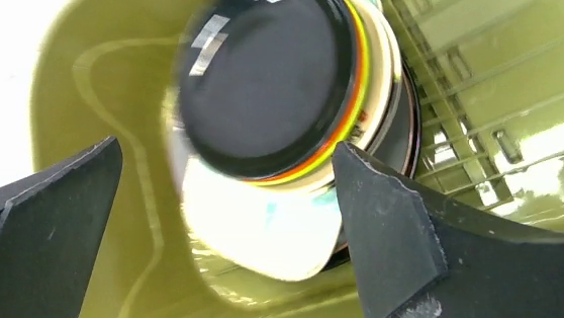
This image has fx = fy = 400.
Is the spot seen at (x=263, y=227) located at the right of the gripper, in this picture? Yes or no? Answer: Yes.
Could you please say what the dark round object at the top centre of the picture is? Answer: It looks like a black plate or a similar shallow round dish, lying on top of a stack.
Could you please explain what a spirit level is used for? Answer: A spirit level is used to check whether a surface is perfectly horizontal or vertical.
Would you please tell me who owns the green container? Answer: I'm sorry, but the photo can't show who owns the green container.
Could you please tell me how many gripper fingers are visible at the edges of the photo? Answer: There are two gripper fingers visible.
